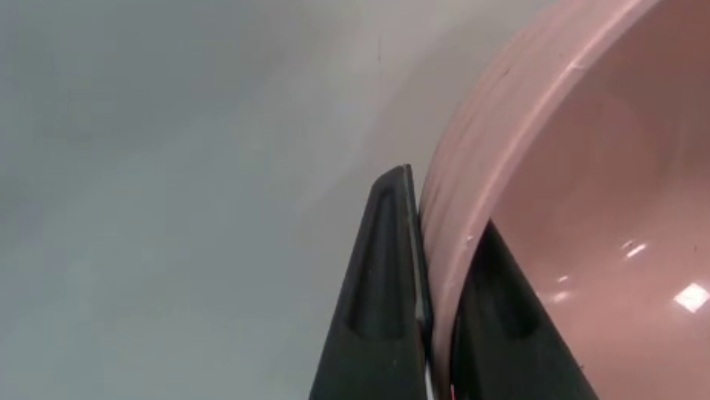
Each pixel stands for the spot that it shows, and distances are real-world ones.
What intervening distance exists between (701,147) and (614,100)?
0.03 metres

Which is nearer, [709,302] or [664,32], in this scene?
[664,32]

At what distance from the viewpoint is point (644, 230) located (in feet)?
0.49

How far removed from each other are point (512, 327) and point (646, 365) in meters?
0.10

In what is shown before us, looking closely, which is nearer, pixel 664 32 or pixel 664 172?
pixel 664 32

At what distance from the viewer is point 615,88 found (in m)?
0.13

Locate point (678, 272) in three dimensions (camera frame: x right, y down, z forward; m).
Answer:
(0.101, 0.022, 0.149)

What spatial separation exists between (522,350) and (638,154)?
9.6cm

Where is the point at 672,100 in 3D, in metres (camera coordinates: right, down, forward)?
(0.084, -0.026, 0.128)

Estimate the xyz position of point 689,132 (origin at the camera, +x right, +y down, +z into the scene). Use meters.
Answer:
(0.093, -0.019, 0.134)

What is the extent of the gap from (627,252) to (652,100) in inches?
1.93

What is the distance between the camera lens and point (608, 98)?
0.419 ft

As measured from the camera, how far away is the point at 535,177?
135 millimetres

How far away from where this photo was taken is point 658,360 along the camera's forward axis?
14.7 centimetres

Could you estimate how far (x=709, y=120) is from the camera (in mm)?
130

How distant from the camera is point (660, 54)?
11.8cm

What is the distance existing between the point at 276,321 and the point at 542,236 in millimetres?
100

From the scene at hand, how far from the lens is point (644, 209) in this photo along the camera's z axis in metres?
0.15

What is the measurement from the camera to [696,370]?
145 mm
